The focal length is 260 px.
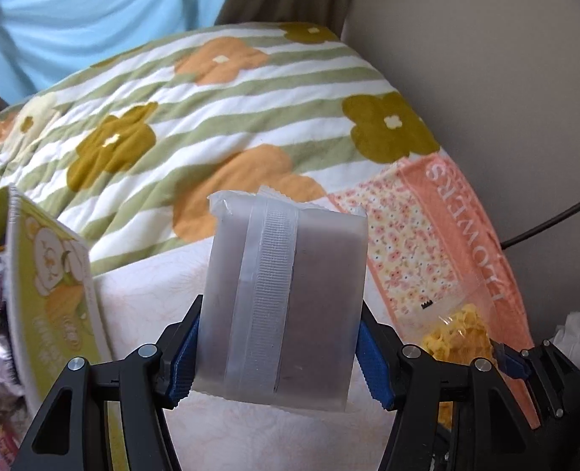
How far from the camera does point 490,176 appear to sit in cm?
62.1

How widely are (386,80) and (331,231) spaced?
79.4 cm

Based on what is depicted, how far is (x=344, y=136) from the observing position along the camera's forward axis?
55.2 cm

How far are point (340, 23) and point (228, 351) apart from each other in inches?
51.52

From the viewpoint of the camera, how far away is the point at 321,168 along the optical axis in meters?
0.520

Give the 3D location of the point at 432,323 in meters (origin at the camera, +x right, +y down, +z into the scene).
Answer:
(0.147, 0.090, 0.228)

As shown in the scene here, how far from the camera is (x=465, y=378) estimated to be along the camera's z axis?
0.059m

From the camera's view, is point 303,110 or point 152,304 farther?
point 303,110

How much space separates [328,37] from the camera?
0.768 m

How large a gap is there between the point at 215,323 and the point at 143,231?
381 millimetres

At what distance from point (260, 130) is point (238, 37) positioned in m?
0.491

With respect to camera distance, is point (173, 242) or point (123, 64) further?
point (123, 64)

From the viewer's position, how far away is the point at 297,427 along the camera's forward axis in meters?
0.177

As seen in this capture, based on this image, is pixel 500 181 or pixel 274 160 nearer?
pixel 274 160

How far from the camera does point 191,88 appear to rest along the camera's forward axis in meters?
0.580

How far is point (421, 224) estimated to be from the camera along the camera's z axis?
0.900 feet

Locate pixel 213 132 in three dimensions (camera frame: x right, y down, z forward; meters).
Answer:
(-0.163, -0.220, 0.510)
